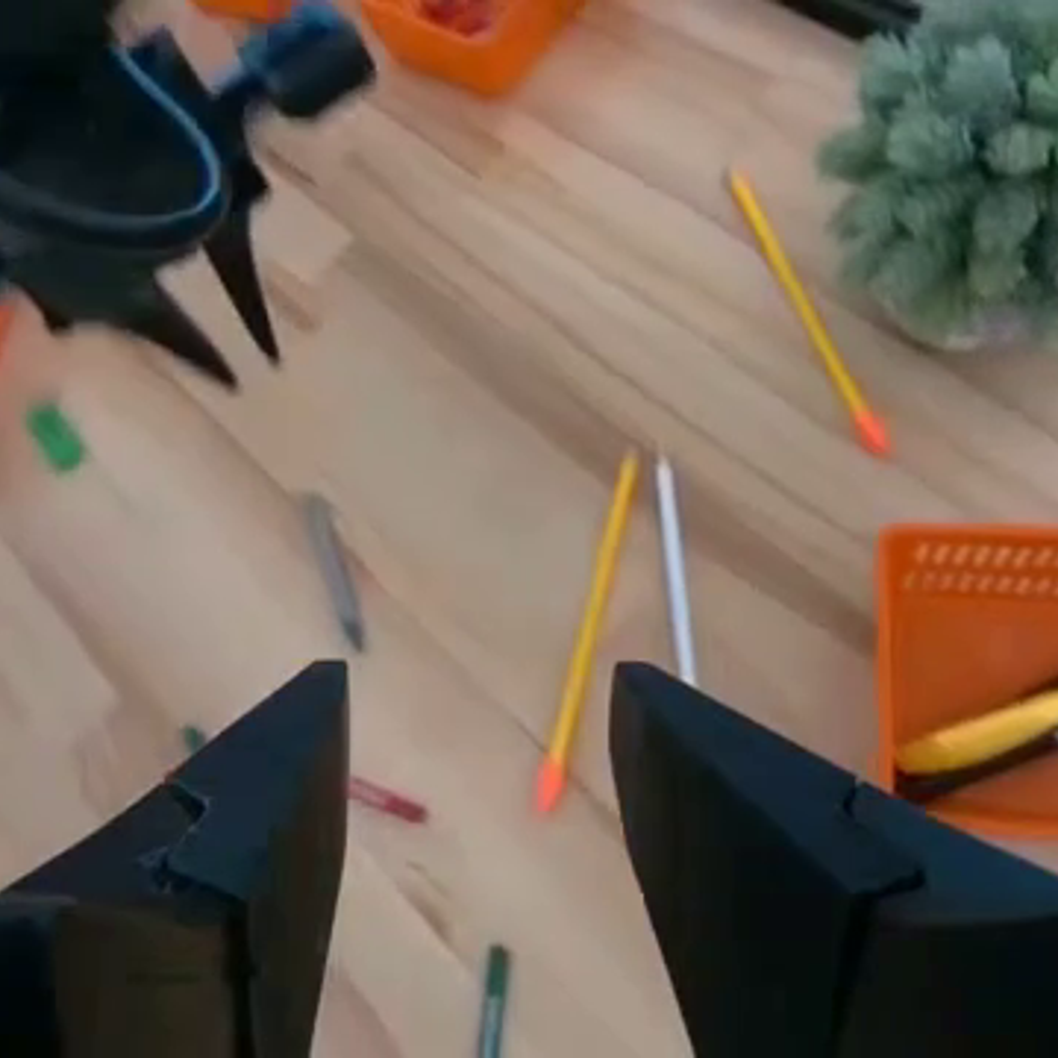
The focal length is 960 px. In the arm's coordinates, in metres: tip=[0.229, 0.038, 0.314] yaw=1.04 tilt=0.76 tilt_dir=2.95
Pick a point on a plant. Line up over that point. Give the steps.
Plant: pixel (1038, 157)
Going straight down, the gripper lands at: (664, 831)
Gap right in the picture ≈ 0.154 m
Gap up in the picture ≈ 0.214 m
Picture right, in the arm's axes = (cos(yaw), sin(yaw)) = (cos(1.04), sin(1.04)) = (0.506, 0.862)
Picture up, in the arm's axes = (-sin(yaw), cos(yaw)) = (-0.862, 0.506)
Move = gap right * picture right + gap up * picture up = 0.154 * (0.506, 0.862) + 0.214 * (-0.862, 0.506) = (-0.107, 0.241) m
Goal = tip + move = (0.229, 0.038) + (-0.107, 0.241) = (0.122, 0.279) m
Length of the move = sqrt((-0.107)^2 + 0.241^2) = 0.264 m
Lined up already (within 0.02 m)? 0.264 >= 0.02, so no
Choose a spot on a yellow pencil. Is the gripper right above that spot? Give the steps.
Yellow pencil: pixel (556, 762)
Going straight down, the gripper lands at: (664, 831)
Gap right in the picture ≈ -0.043 m
Gap up in the picture ≈ 0.030 m
Picture right, in the arm's axes = (cos(yaw), sin(yaw)) = (cos(1.04), sin(1.04)) = (0.506, 0.862)
Picture up, in the arm's axes = (-sin(yaw), cos(yaw)) = (-0.862, 0.506)
Move = gap right * picture right + gap up * picture up = -0.043 * (0.506, 0.862) + 0.030 * (-0.862, 0.506) = (-0.048, -0.022) m
Goal = tip + move = (0.229, 0.038) + (-0.048, -0.022) = (0.181, 0.016) m
Length of the move = sqrt((-0.048)^2 + (-0.022)^2) = 0.053 m
Lined up (within 0.02 m)? 0.053 >= 0.02, so no
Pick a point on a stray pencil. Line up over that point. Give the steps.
Stray pencil: pixel (321, 518)
Going straight down, the gripper lands at: (664, 831)
Gap right in the picture ≈ -0.160 m
Gap up in the picture ≈ 0.160 m
Picture right, in the arm's axes = (cos(yaw), sin(yaw)) = (cos(1.04), sin(1.04)) = (0.506, 0.862)
Picture up, in the arm's axes = (-sin(yaw), cos(yaw)) = (-0.862, 0.506)
Move = gap right * picture right + gap up * picture up = -0.160 * (0.506, 0.862) + 0.160 * (-0.862, 0.506) = (-0.219, -0.057) m
Goal = tip + move = (0.229, 0.038) + (-0.219, -0.057) = (0.010, -0.019) m
Length of the move = sqrt((-0.219)^2 + (-0.057)^2) = 0.226 m
Lined up already (within 0.02 m)? 0.226 >= 0.02, so no
